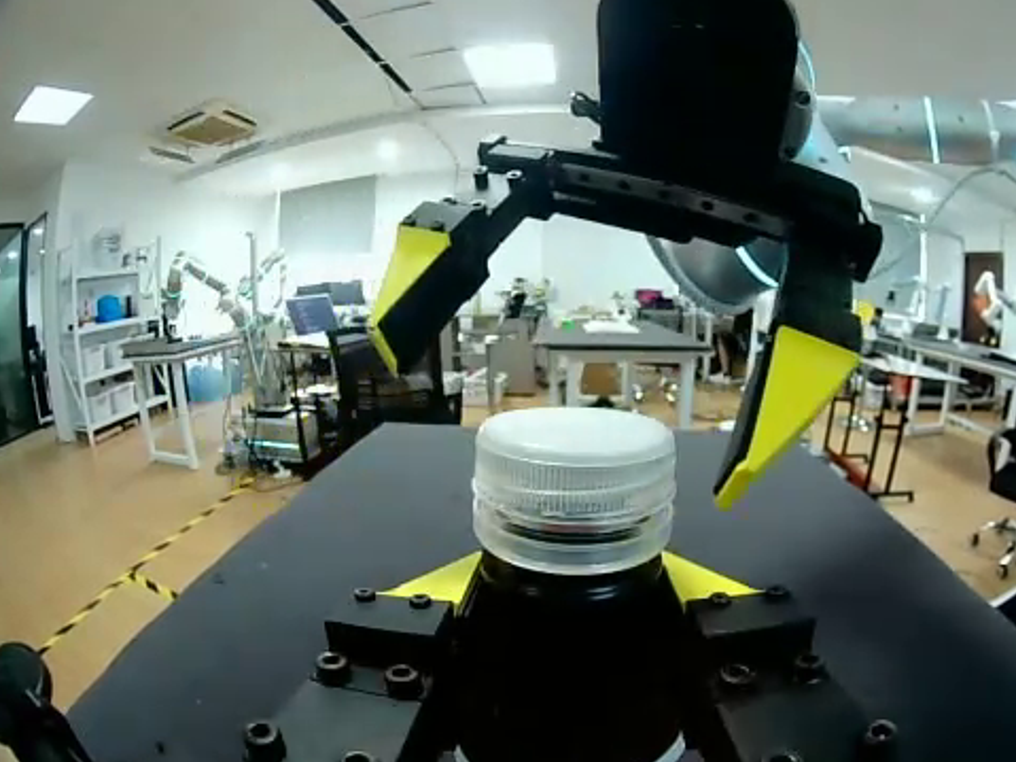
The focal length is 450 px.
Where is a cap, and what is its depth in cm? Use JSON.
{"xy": [575, 485], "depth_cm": 8.1}
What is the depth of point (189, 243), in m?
3.052
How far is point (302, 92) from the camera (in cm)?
220.8
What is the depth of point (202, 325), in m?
2.500
